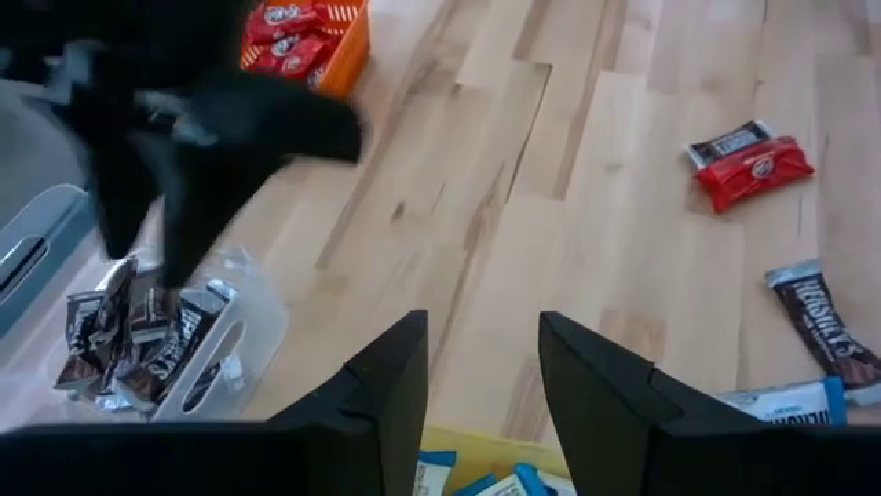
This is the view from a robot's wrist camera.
jaw alignment to the dark brown candy seen at (845, 358):
23.0 centimeters to the right, 9.5 centimeters down
axial distance tip to the dark brown candy seen at (845, 358):
13.1 centimeters
